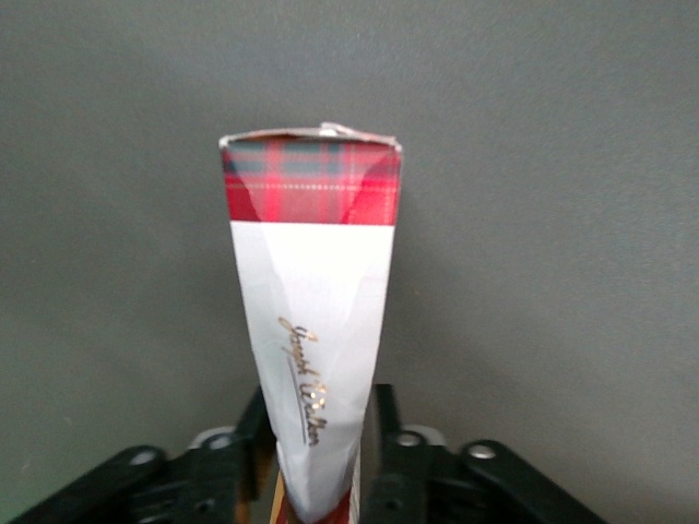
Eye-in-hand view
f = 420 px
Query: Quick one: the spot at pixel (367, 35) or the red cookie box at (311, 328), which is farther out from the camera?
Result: the spot at pixel (367, 35)
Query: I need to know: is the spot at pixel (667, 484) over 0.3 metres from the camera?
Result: no
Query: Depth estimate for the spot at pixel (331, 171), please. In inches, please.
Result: about 3.3 inches
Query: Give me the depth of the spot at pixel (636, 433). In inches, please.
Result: about 8.3 inches
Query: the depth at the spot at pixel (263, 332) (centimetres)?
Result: about 9.6 centimetres
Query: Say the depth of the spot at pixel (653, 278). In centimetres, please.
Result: about 18.9 centimetres
